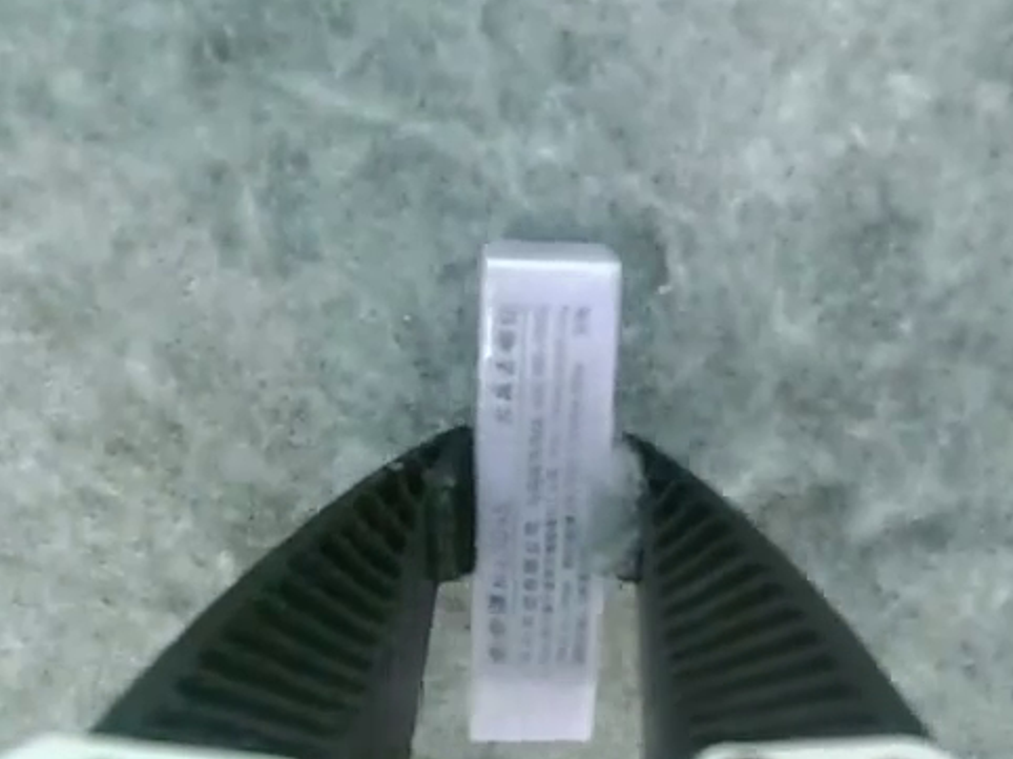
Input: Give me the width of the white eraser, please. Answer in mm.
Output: Close to 15 mm.
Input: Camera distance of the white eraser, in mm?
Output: Maybe 107 mm.
